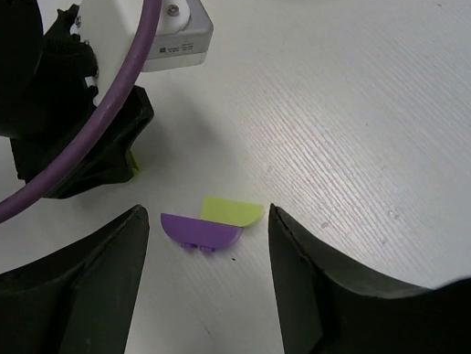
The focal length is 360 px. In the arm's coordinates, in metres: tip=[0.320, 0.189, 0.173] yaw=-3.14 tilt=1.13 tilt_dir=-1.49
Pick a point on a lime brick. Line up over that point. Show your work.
Lime brick: at (232, 210)
Spot straight below the gripper: (244, 236)
Offset right in the image ~ -0.007 m
Offset up in the image ~ 0.019 m
Image right, in the arm's axes = (cos(yaw), sin(yaw)) = (cos(-3.14), sin(-3.14)) = (-1.000, -0.002)
Image up, in the arm's axes = (-sin(yaw), cos(yaw)) = (0.002, -1.000)
Move = offset right * image right + offset up * image up = -0.007 * (-1.000, -0.002) + 0.019 * (0.002, -1.000) = (0.007, -0.019) m
New position = tip + move = (0.320, 0.189) + (0.007, -0.019) = (0.327, 0.170) m
Distance to move = sqrt(0.007**2 + (-0.019)**2) = 0.02025 m
Lined up already (within 0.02 m)? 0.02025 >= 0.02, so no
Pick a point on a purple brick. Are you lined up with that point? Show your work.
Purple brick: at (202, 230)
Spot straight below the gripper: (244, 236)
Offset right in the image ~ -0.031 m
Offset up in the image ~ 0.004 m
Image right, in the arm's axes = (cos(yaw), sin(yaw)) = (cos(-3.14), sin(-3.14)) = (-1.000, -0.002)
Image up, in the arm's axes = (-sin(yaw), cos(yaw)) = (0.002, -1.000)
Move = offset right * image right + offset up * image up = -0.031 * (-1.000, -0.002) + 0.004 * (0.002, -1.000) = (0.031, -0.004) m
New position = tip + move = (0.320, 0.189) + (0.031, -0.004) = (0.351, 0.185) m
Distance to move = sqrt(0.031**2 + (-0.004)**2) = 0.031 m
Lined up (within 0.02 m)? 0.031 >= 0.02, so no
